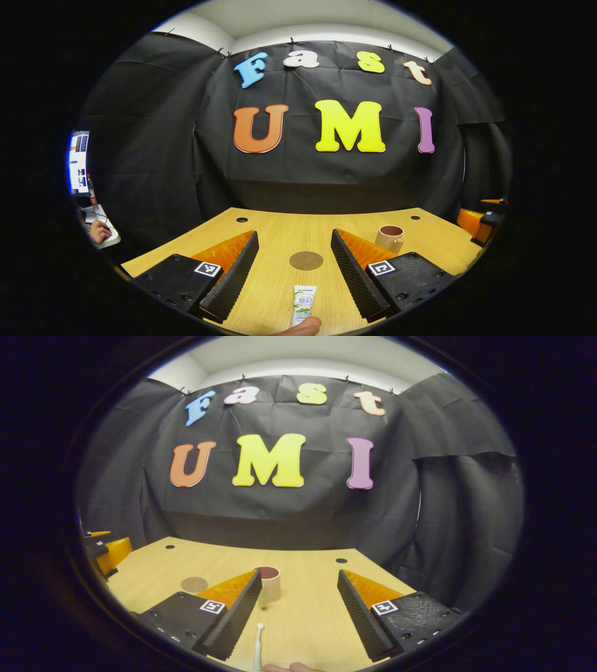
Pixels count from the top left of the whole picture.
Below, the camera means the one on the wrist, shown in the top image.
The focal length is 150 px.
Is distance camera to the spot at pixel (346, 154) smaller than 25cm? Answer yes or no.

No.

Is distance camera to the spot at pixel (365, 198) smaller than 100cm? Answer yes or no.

Yes.

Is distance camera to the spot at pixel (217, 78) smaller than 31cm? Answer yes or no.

No.

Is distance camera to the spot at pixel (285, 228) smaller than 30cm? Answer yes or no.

No.

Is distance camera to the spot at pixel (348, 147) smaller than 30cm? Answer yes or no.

No.

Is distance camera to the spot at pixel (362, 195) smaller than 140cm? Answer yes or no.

Yes.

